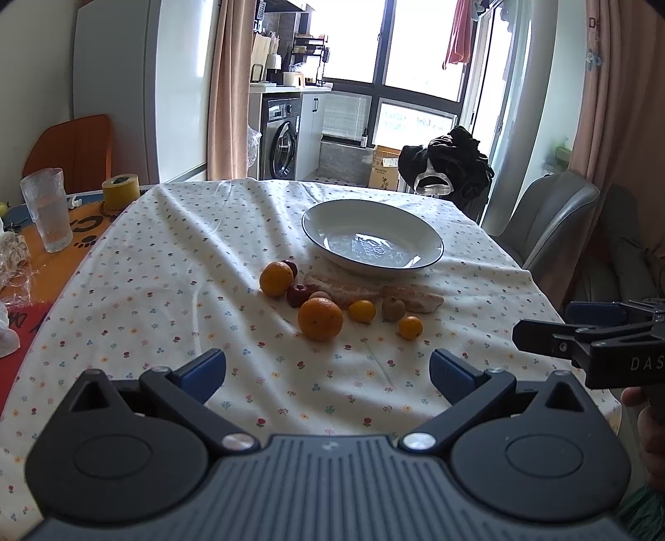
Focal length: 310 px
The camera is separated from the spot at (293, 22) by 7.1 feet.
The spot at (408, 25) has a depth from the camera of 6.6 feet.
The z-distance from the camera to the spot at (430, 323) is 1.1 feet.
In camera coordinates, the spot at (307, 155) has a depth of 8.3 feet.
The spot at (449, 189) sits 4.2 feet from the camera.
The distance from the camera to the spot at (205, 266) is 1.2 feet.
